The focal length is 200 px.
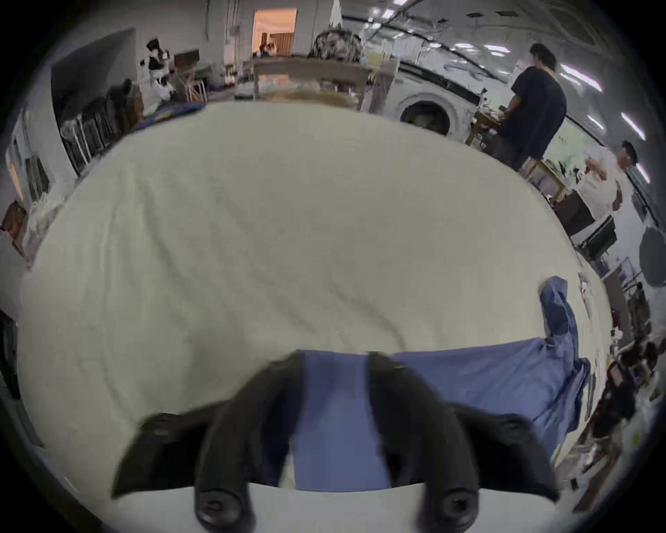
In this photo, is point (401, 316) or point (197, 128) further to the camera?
point (197, 128)

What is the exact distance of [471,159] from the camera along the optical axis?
0.531m

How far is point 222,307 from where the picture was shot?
0.159 meters

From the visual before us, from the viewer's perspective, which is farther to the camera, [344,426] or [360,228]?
[360,228]

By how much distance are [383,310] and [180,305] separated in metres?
0.201

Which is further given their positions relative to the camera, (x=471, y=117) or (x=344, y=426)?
(x=471, y=117)

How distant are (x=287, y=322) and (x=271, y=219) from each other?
4.82 inches

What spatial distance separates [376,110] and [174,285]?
1.422m

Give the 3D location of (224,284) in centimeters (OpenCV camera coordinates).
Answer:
(-10.4, 1.6, 17.1)

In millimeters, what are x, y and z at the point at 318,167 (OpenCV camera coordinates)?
(-25, -163, 296)

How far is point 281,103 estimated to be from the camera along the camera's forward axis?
1.642 ft

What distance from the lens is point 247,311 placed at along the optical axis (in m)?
0.163

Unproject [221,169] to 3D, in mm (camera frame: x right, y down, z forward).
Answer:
(-178, -154, 257)

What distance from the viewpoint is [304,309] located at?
0.177m

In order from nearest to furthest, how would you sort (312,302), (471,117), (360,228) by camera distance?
(312,302) < (360,228) < (471,117)

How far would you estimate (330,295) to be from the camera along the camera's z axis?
18.8 centimetres

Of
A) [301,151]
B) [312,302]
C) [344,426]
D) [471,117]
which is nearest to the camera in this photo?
[344,426]

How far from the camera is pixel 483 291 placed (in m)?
0.230

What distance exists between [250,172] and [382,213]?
20.7 centimetres

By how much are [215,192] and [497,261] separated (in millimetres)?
462

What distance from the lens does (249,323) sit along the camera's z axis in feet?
0.521

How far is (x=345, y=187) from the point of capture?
0.278 meters

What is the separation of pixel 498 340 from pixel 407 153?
0.429 m
